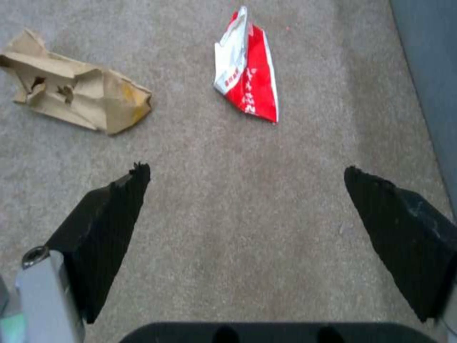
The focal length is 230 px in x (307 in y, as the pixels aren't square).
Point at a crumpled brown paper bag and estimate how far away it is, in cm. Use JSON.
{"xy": [76, 93], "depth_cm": 29.2}
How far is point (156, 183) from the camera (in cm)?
30.6
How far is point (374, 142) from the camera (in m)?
0.36
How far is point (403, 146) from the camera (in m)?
0.36
